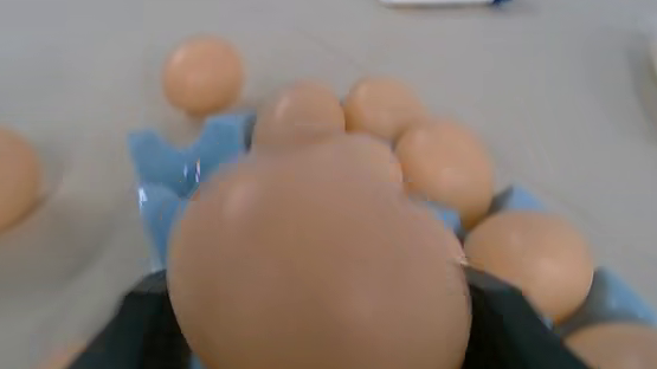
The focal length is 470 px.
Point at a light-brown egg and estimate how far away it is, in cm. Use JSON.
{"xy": [535, 251], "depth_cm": 14.9}
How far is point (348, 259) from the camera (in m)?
0.066
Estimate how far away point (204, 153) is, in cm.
21.4
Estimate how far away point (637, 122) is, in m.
0.292
